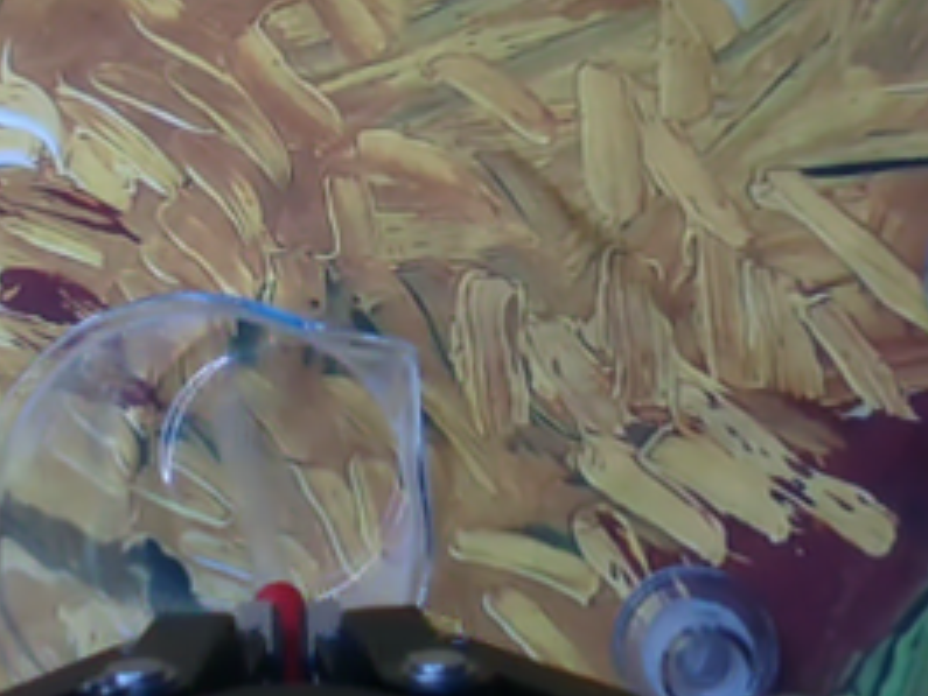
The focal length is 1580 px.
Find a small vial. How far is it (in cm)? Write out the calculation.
Position in the image: (698, 641)
Edge pixels: (614, 640), (775, 640)
Size in pixels = 775 − 614 = 161 px
Physical size ≈ 3.8 cm
Distance = focal length × physical size / size in pixels = 1580 × 3.8 / 161 = 37.3 cm
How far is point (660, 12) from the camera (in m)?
0.389
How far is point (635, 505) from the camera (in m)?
0.382
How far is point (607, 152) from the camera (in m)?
0.389
